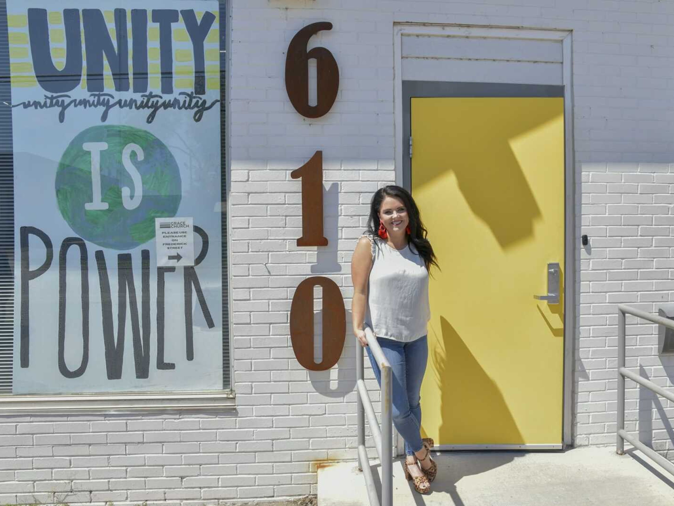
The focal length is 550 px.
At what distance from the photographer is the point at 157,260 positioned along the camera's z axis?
3.37 m

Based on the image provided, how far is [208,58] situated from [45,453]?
259 centimetres

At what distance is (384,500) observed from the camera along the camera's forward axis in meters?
2.36

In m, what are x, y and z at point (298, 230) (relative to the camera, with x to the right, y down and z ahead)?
(-0.23, -0.13, 3.30)

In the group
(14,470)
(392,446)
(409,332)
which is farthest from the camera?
(14,470)

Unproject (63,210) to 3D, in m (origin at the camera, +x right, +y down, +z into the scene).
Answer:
(-1.67, -0.26, 3.33)

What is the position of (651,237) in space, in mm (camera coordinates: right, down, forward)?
(2038, -99, 3570)

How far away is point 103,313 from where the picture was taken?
335 centimetres

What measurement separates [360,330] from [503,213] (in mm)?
1304

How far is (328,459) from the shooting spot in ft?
11.0

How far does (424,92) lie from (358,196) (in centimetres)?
76

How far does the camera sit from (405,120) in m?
3.36

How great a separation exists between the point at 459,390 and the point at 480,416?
21 centimetres

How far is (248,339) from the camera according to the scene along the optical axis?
3.32 metres

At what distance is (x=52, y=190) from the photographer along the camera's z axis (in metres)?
3.32

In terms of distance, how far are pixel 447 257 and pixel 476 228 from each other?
252mm

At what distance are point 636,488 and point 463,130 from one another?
226 cm

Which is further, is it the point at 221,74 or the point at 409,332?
the point at 221,74

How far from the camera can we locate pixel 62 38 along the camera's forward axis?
329 cm

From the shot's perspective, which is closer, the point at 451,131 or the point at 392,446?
the point at 392,446

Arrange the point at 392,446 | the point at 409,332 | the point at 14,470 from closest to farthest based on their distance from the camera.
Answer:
the point at 392,446 → the point at 409,332 → the point at 14,470

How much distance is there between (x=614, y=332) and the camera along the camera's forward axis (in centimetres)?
352
